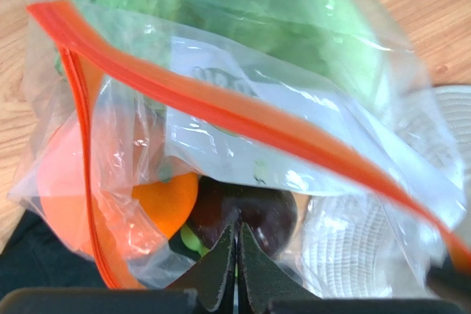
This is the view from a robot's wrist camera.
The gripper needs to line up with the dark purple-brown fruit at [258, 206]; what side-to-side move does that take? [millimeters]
Right by 10 millimeters.
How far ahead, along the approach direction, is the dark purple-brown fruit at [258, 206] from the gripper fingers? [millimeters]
19 millimeters.
